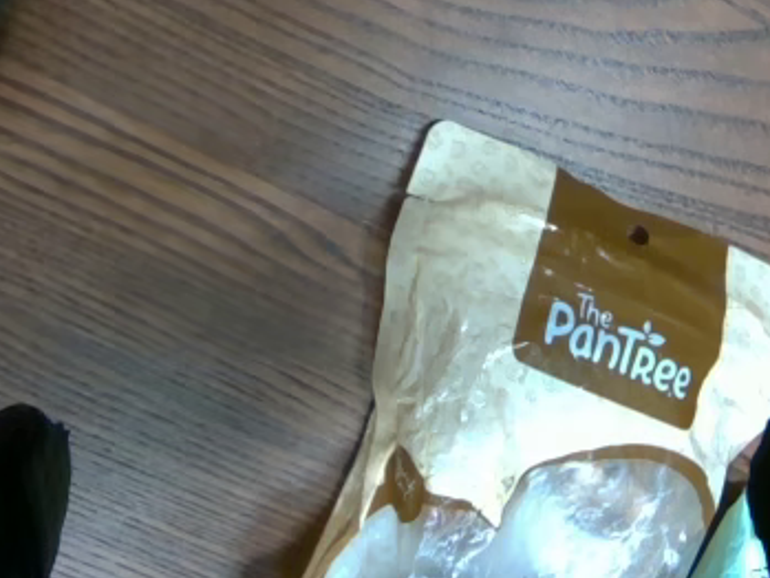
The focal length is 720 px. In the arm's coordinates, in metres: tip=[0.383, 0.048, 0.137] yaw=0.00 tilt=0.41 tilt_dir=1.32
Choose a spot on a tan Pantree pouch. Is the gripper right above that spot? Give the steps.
Tan Pantree pouch: at (596, 338)
Going straight down, the gripper lands at: (349, 272)
Gap right in the image ≈ 0.073 m
Gap up in the image ≈ -0.015 m
Image right, in the arm's axes = (cos(yaw), sin(yaw)) = (cos(0.00), sin(0.00)) = (1.000, 0.000)
Image up, in the arm's axes = (-sin(yaw), cos(yaw)) = (0.000, 1.000)
Move = gap right × image right + gap up × image up = 0.073 × (1.000, 0.000) + (-0.015) × (0.000, 1.000) = (0.073, -0.015) m
New position = tip + move = (0.383, 0.048) + (0.073, -0.015) = (0.456, 0.033) m
Distance to move = √(0.073² + (-0.015)²) = 0.075 m
Lined up (within 0.02 m)? 0.075 ≥ 0.02, so no
